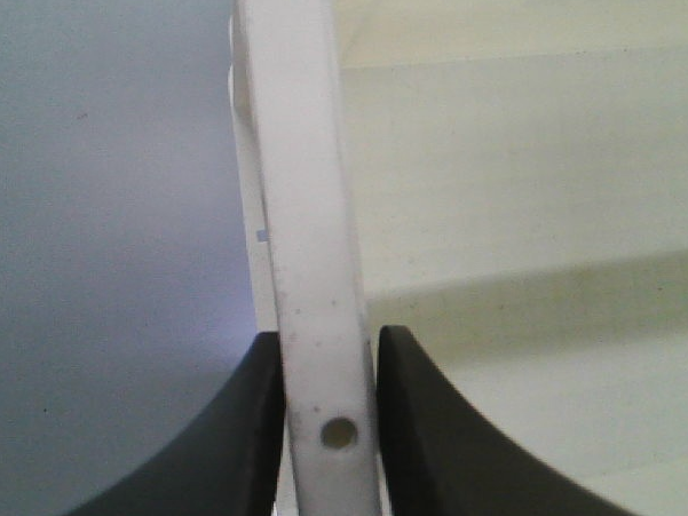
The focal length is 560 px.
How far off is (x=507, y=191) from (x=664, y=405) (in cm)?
15.5

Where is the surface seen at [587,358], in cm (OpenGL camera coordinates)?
(14.3, -5.9, -34.1)

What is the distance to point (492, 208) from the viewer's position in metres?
0.334

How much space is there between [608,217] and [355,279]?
297mm

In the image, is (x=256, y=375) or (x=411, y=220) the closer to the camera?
(x=256, y=375)

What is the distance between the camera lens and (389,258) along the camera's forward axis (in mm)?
321

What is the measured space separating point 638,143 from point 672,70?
0.174 feet

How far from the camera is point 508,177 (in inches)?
13.23

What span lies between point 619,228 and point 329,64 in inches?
11.91

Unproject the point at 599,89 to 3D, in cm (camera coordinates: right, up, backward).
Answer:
(15.6, 10.3, -34.7)

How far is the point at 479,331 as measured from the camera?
0.331 m

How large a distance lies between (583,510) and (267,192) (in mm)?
64

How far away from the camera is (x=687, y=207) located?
35.5 cm

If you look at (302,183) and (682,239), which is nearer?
(302,183)

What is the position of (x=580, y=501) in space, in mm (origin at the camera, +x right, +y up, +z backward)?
(26, -27, -66)

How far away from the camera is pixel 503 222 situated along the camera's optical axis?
1.097 ft

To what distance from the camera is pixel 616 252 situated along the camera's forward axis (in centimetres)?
34.7

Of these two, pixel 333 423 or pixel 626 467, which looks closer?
pixel 333 423

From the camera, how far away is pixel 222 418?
0.084m

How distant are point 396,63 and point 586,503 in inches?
11.47

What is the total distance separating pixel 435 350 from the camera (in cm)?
32.8
